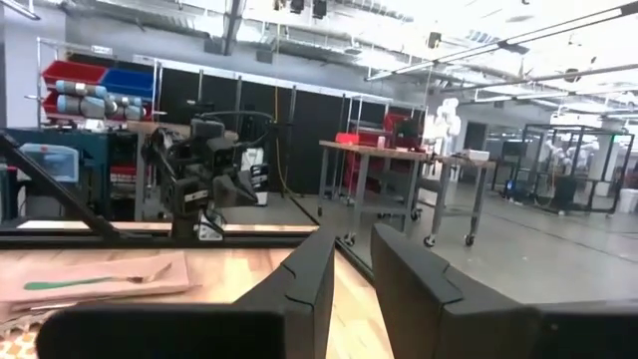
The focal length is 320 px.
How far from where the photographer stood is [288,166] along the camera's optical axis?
5.043m

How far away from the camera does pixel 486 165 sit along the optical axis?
11.230 feet

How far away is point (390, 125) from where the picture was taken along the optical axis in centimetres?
510.0

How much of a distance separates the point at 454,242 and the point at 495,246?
1.702 ft

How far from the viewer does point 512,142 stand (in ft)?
19.287

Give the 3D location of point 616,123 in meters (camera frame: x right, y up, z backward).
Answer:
(5.240, 1.039, -5.651)

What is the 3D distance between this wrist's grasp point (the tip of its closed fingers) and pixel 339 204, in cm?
468.3

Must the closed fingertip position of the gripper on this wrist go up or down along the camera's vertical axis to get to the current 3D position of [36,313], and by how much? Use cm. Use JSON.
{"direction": "down", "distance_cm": 15.5}

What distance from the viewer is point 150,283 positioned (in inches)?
20.99

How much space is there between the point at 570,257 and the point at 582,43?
10.310ft

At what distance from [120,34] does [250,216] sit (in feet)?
12.551

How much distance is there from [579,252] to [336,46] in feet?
14.805

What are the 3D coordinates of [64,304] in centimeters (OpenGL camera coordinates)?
(-36.0, -17.2, -44.7)

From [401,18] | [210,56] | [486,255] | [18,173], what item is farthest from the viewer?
[210,56]

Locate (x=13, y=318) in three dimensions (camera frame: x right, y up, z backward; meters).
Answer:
(-0.392, -0.174, -0.407)

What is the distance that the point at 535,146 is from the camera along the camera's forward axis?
583.0 centimetres

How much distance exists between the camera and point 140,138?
2386 millimetres

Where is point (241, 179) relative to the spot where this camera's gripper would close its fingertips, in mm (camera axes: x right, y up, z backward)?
(-153, 23, -471)

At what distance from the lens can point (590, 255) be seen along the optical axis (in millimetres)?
3814

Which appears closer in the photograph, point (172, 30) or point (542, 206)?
point (172, 30)

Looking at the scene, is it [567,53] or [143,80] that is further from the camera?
[567,53]

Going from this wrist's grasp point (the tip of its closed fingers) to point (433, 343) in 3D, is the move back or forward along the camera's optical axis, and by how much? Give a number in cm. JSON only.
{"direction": "back", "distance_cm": 4.9}

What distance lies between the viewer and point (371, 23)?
494.0 centimetres

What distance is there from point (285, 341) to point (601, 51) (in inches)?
263.07

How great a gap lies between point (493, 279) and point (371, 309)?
275.6cm

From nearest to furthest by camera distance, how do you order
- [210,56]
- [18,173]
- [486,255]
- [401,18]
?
[18,173]
[486,255]
[401,18]
[210,56]

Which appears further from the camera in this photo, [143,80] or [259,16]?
[259,16]
